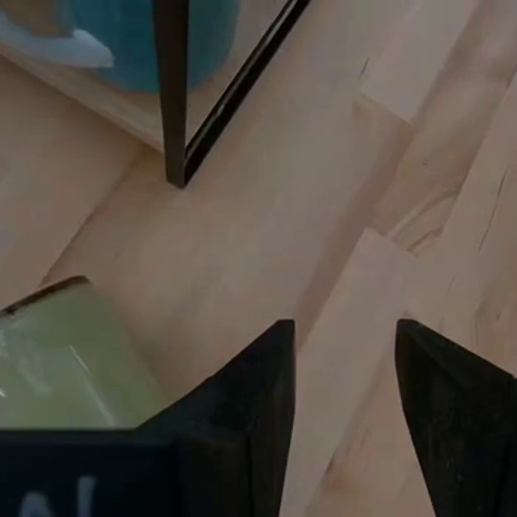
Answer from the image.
How should the jaws travel relative to themselves to get to the tan-yellow mug at (42,371) (centimeters)?
Answer: 10.1 centimetres to the left / 3.3 centimetres down / 3.8 centimetres forward.
